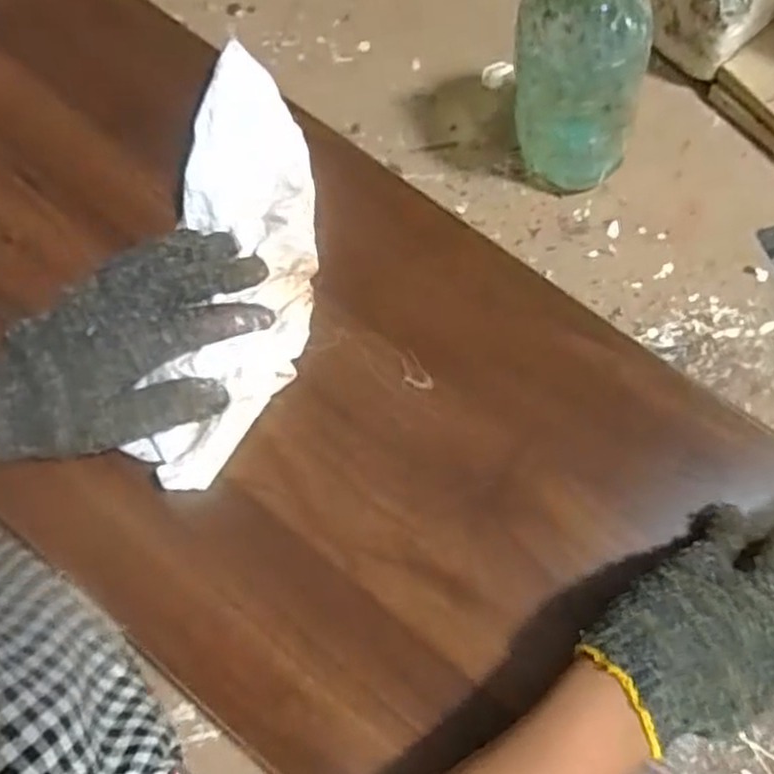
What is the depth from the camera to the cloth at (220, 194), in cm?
48.4
